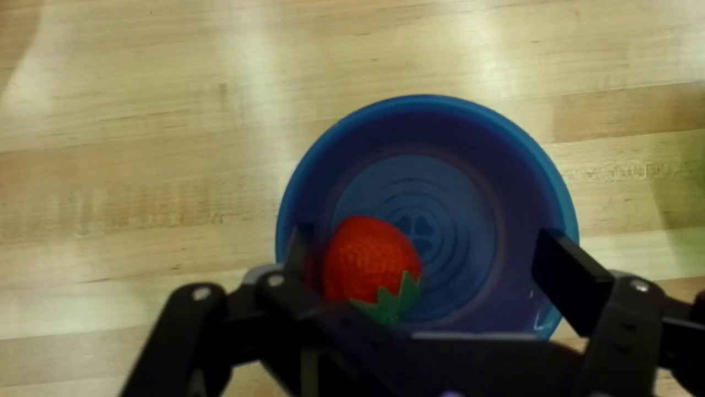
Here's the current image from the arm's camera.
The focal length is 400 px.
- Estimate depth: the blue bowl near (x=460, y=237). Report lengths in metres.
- around 0.171 metres
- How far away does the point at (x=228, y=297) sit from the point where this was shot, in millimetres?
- around 113 millimetres
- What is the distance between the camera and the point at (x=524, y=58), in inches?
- around 8.8 inches
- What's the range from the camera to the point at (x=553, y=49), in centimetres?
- around 22.4 centimetres
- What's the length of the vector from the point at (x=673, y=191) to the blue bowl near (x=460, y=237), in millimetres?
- around 138 millimetres
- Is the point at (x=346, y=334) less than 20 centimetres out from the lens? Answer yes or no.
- yes
